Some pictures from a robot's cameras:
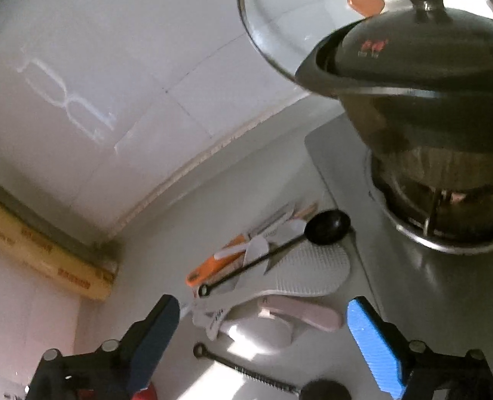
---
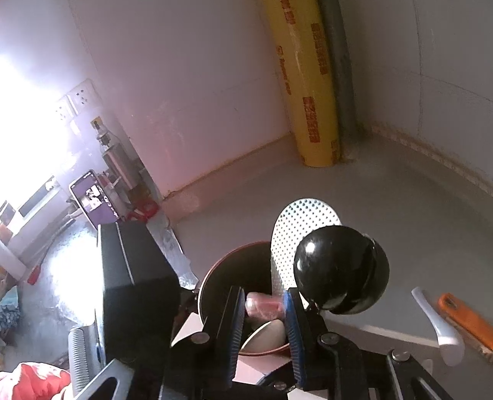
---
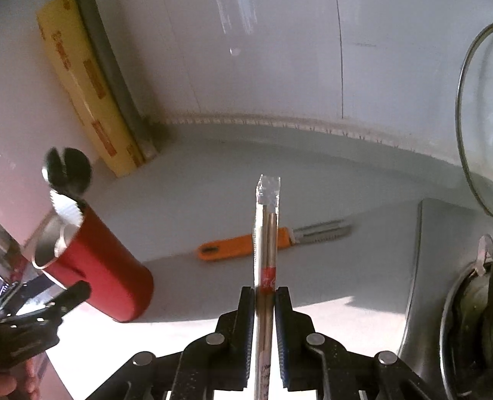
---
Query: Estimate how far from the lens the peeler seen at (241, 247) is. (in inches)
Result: 11.7
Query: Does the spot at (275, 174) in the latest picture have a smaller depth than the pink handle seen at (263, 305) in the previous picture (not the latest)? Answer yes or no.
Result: no
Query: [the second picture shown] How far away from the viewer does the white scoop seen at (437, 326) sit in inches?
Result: 6.9
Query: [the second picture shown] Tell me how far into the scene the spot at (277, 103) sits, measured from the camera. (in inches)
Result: 18.3
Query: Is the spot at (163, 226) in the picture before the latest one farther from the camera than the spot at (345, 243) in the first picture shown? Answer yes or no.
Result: yes
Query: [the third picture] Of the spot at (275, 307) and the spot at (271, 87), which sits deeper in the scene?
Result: spot at (271, 87)
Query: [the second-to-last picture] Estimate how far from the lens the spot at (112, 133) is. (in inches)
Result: 19.9
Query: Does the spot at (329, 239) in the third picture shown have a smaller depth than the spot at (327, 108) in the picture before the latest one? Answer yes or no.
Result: yes
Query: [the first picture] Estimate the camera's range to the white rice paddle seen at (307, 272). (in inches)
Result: 8.7
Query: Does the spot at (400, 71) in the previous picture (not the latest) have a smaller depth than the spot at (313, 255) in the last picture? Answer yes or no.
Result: no
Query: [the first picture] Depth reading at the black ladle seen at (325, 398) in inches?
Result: 5.3
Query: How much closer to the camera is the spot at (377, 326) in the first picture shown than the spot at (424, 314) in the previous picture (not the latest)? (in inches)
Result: 5.1
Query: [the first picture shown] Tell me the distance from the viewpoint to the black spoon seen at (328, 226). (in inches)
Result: 9.0
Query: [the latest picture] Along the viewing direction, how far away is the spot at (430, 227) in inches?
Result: 10.0
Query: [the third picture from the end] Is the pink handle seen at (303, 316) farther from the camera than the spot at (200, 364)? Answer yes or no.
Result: no
